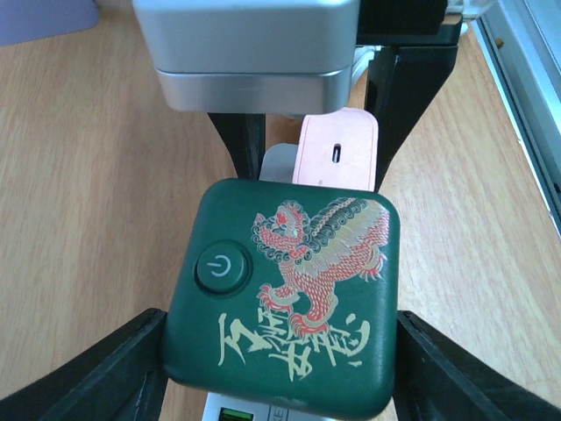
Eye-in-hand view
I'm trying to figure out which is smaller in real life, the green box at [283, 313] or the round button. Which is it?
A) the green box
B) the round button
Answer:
B
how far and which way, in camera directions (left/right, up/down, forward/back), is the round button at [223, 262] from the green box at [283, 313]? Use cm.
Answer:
left 1.5 centimeters, up 1.1 centimeters, forward 0.4 centimeters
